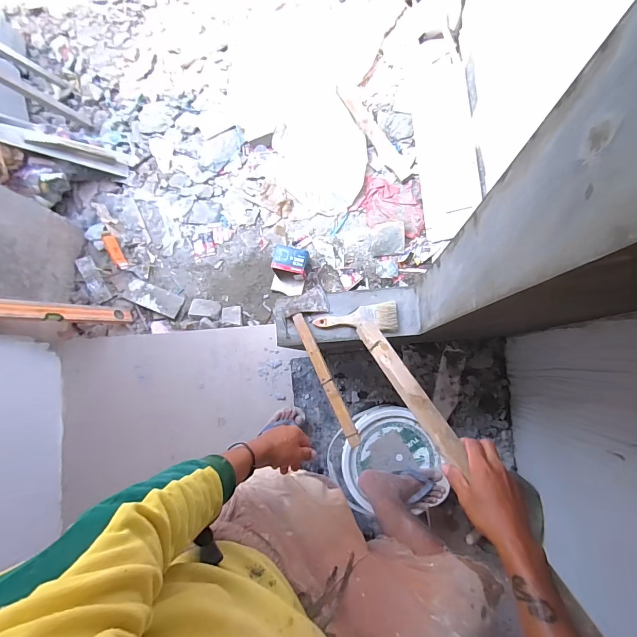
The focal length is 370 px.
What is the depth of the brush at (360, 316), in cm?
91.1
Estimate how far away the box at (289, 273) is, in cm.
158.5
